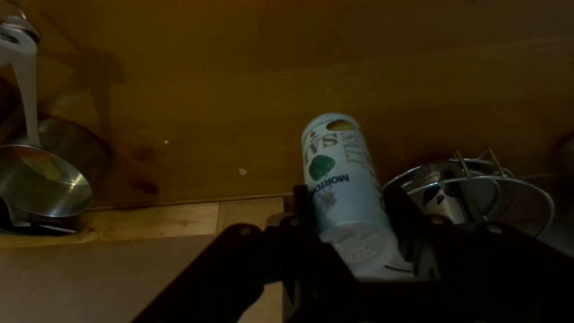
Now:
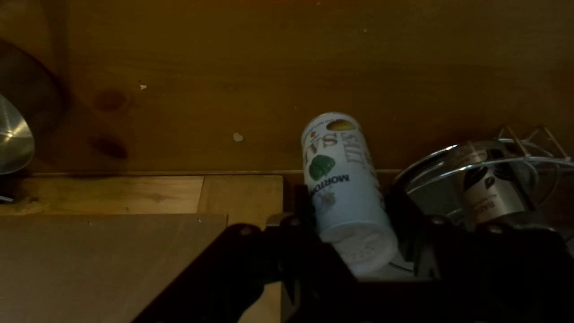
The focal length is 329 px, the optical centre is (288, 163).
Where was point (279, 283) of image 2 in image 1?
[281, 287]
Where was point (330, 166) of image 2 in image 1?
moved
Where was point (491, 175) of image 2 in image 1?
[442, 193]
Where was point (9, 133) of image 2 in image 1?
[72, 183]
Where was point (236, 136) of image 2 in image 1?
[241, 170]
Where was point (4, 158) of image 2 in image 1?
[72, 202]
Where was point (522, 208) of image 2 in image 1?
[463, 220]
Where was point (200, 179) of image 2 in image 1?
[216, 205]
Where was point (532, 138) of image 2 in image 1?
[484, 157]
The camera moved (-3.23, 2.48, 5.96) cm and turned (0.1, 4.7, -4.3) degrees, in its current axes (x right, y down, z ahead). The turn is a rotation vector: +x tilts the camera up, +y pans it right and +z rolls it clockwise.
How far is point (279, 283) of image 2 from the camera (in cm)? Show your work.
In image 1: (281, 287)
Lens distortion: small
With the camera's turn undone = (281, 287) rotated by (-0.1, -4.7, 4.3) degrees = (245, 287)
Shift in x = 245 − 279 = -34 px
Pixels from centre = 245 − 288 = -43 px
Depth = (focal length × move right − pixels from centre × move ahead) / shift = (329 × (-3.23) − (-43) × 5.96) / (-34) = (-1062.67 − (-256.28)) / (-34) = -806.39 / (-34) = 23.7 cm
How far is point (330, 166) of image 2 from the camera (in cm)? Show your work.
In image 1: it moved, so can't triangulate
Depth ≈ 16.2 cm
